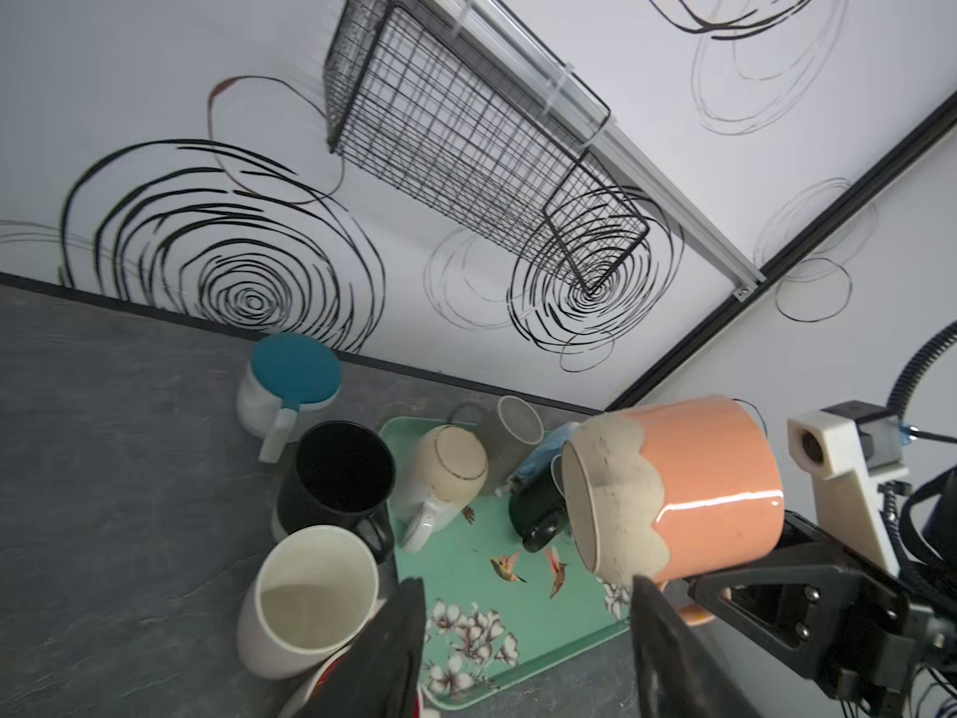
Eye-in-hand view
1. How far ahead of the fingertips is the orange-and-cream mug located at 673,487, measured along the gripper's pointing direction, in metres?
0.084 m.
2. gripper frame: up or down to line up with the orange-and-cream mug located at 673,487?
Down.
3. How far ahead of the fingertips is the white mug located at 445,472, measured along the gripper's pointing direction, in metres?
0.273 m.
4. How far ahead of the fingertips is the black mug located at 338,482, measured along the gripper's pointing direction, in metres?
0.260 m.
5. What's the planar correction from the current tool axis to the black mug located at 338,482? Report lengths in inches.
Left: 7.5 in, then down: 7.8 in.
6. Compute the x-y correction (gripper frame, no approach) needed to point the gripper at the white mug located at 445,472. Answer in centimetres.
Left: 8.3 cm, then down: 19.9 cm.
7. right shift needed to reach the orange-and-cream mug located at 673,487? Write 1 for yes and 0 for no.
1
